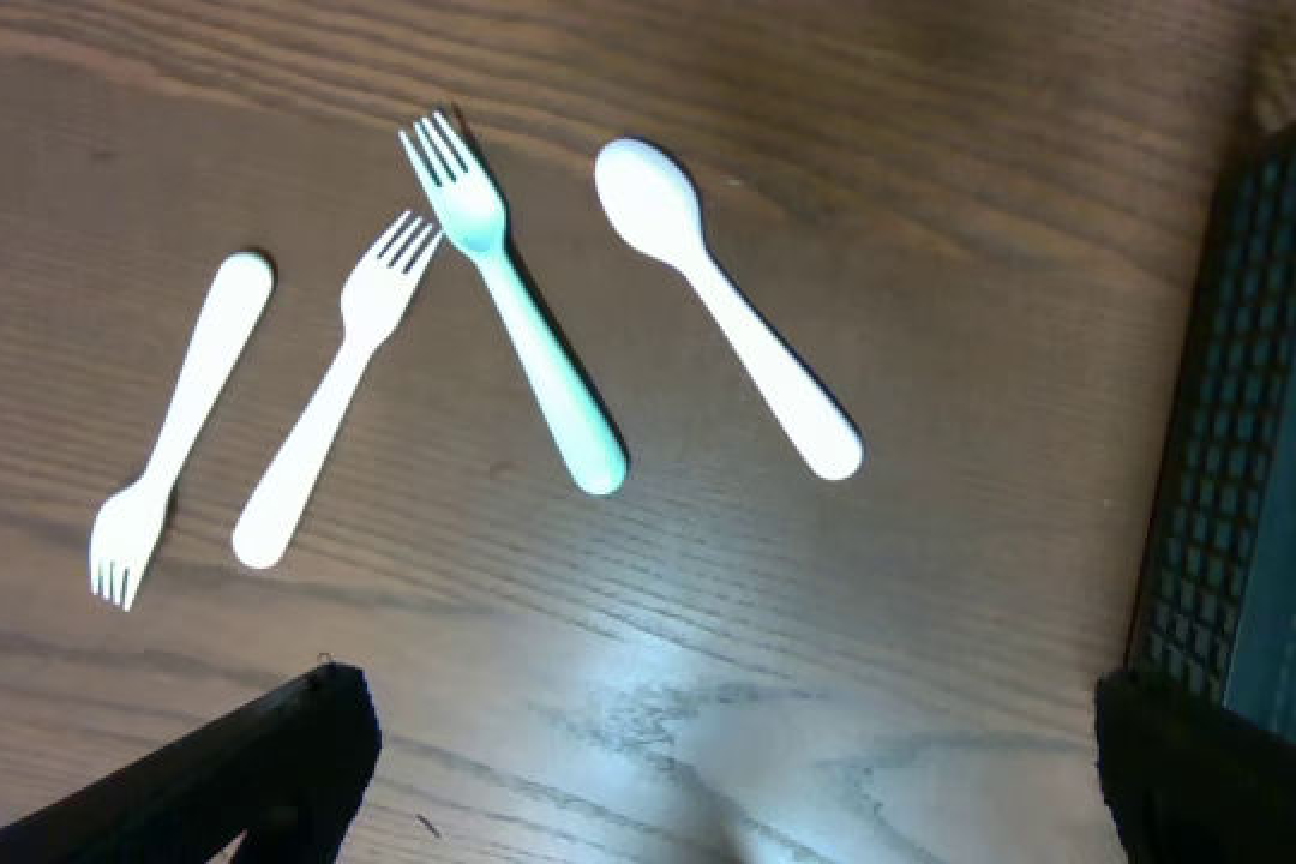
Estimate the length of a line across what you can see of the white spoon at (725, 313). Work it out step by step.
Real span ≈ 15.9 cm
Edges: (611, 142), (837, 479)
Apparent span = √((837 - 611)² + (479 - 142)²) = 406 px
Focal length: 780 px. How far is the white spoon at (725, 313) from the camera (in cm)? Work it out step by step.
Depth = focal length × real span / apparent span = 780 × 15.9 / 406 = 30.5 cm
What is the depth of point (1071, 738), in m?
0.316
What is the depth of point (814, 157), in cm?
30.5
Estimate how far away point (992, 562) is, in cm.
31.2
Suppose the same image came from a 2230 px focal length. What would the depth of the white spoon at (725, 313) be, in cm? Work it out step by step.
Depth = focal length × real span / apparent span = 2230 × 15.9 / 406 = 87.3 cm
